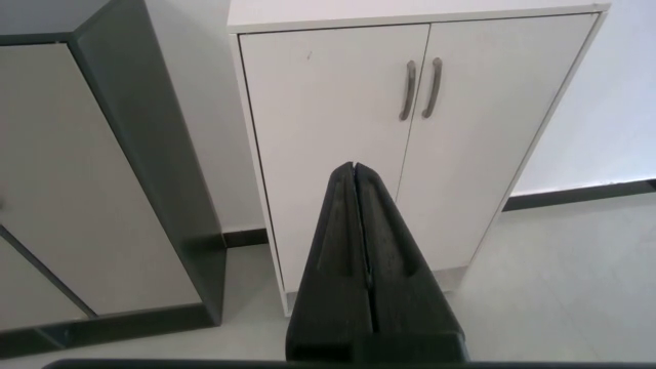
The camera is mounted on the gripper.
> The spot at [491, 298] or the spot at [588, 210], which one's closer? Answer in a sentence.
The spot at [491, 298] is closer to the camera.
> Give me the range from the camera to the spot at [32, 113]. Give it in mm. Roughly is fine. Tell me briefly.
436 mm, roughly.
> Tell me the distance from the camera to the spot at [175, 243]. Give it in mm. Roughly is fine. Answer in a sentence.
The depth is 659 mm.
> Guess how far the spot at [520, 205] is from the lens. Give it in mm. Roughly is fine. Answer in a sentence.
The camera is 1238 mm from the spot at [520, 205].
> Depth reading at the spot at [588, 118]? Give it in mm. Roughly is fine. Answer in a sentence.
I'd estimate 1015 mm.
> The spot at [175, 243] from the spot at [491, 298], distance? Give it in mm. Roughly is fine. Tell me briefly.
Around 900 mm.
